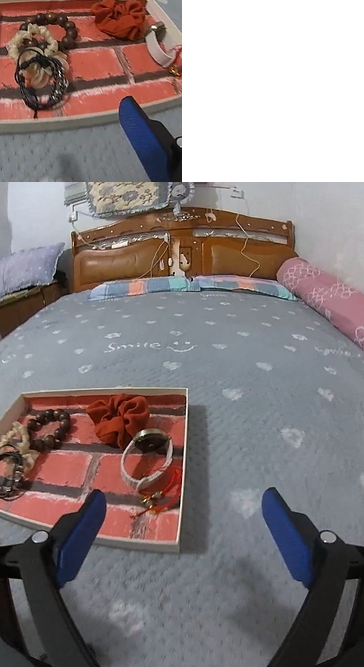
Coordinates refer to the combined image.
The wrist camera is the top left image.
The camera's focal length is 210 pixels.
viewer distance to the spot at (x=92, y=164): 227 millimeters
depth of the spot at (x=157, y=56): 315 millimeters
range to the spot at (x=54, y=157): 222 millimeters
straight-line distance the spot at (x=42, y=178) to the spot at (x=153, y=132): 158 millimeters
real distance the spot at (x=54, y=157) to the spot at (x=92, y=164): 43 millimeters
